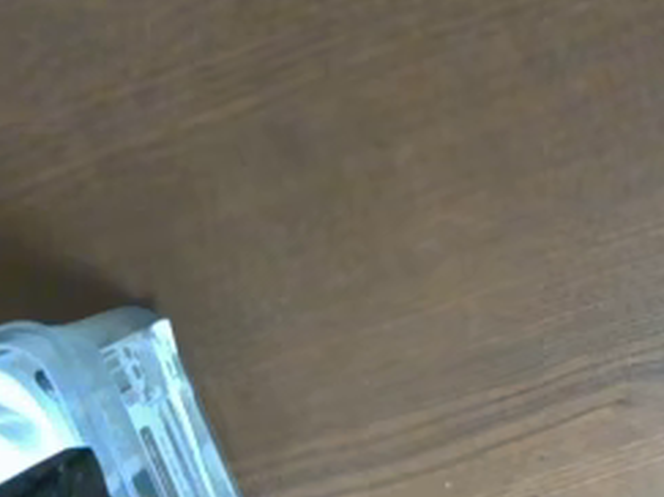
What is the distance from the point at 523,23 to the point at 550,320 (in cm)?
12.9

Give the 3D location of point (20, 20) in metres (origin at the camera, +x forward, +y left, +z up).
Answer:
(0.419, 0.132, 0.101)

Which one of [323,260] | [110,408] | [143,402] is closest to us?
[110,408]

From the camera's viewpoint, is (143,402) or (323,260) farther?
(323,260)

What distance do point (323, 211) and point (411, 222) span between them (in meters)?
0.038

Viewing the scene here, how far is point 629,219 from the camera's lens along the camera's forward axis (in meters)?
0.363

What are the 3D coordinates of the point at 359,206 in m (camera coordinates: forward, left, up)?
(0.392, -0.013, 0.019)

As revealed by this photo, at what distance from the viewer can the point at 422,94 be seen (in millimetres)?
378

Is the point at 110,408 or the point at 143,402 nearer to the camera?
the point at 110,408

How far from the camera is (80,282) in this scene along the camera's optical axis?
1.403ft

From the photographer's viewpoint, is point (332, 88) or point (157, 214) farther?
point (157, 214)

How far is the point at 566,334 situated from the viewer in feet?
1.236

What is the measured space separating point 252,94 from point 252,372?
0.122 meters

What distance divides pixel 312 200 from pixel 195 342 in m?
0.083

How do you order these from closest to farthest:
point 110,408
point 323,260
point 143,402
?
1. point 110,408
2. point 143,402
3. point 323,260

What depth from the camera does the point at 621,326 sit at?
37.0 cm

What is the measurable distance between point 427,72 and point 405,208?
6.0 centimetres

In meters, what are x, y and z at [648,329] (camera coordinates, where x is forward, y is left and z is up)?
(0.367, -0.136, -0.036)

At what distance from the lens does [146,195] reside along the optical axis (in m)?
0.415

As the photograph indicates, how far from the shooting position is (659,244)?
36.1cm

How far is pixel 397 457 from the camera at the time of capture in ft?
1.322

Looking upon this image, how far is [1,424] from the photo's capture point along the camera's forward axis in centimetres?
31.4

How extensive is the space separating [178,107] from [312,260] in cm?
8.8
